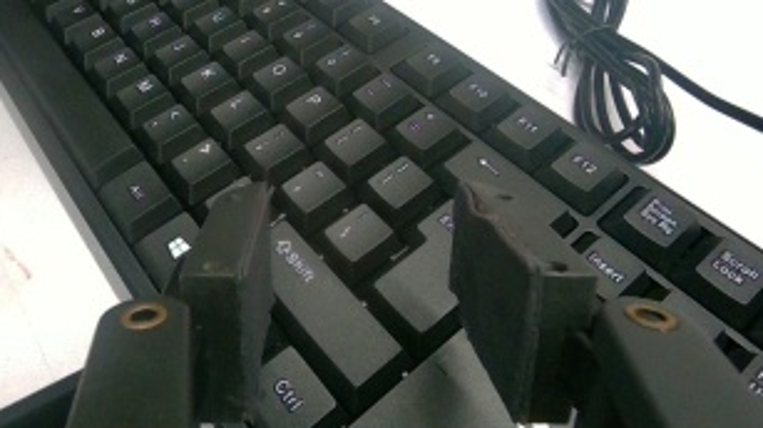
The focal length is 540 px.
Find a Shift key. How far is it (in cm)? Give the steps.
Pixel: (346, 344)
Edge pixels: (294, 342), (349, 291)
Size in pixels = √((349 - 294)² + (342 - 291)²) = 75 px
Actual size ≈ 1.7 cm
Depth = focal length × actual size / size in pixels = 540 × 1.7 / 75 = 12.2 cm
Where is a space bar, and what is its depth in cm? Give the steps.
Pixel: (98, 143)
Edge pixels: (35, 101), (79, 73)
Size in pixels = √((79 - 35)² + (101 - 73)²) = 52 px
Actual size ≈ 1.7 cm
Depth = focal length × actual size / size in pixels = 540 × 1.7 / 52 = 17.7 cm
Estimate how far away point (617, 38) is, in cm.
18.8
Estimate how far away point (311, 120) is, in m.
0.16
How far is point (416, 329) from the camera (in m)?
0.12
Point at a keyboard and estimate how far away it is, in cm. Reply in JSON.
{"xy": [207, 68], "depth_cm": 17.9}
